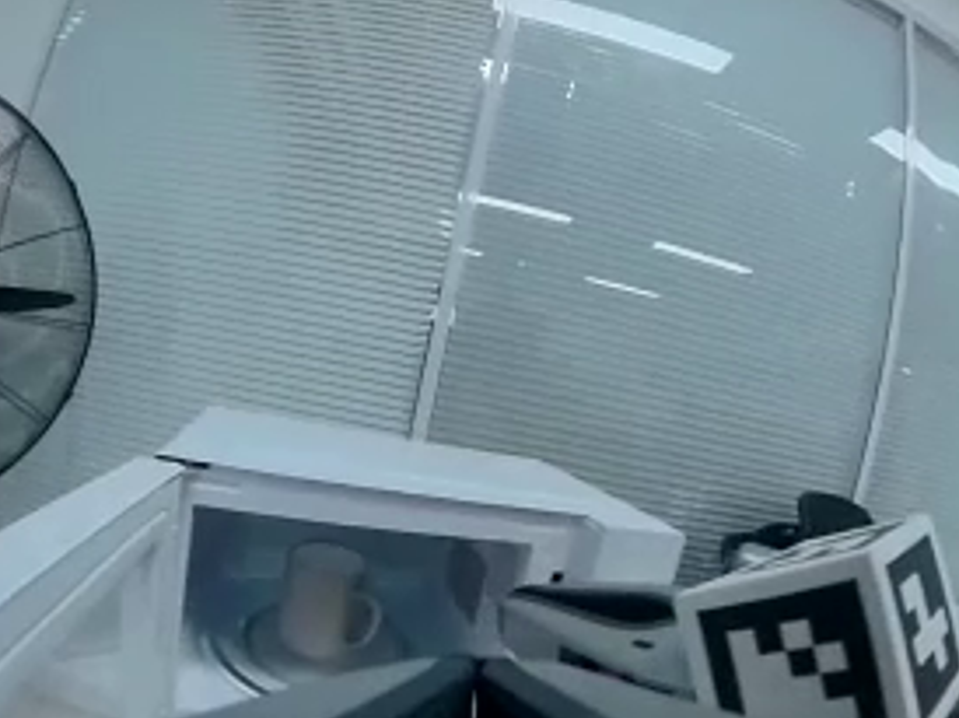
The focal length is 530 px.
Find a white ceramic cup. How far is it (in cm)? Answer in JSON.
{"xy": [330, 618], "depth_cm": 47.1}
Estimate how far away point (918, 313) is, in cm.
112.8
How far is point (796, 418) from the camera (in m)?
1.124
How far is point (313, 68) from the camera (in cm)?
100.9
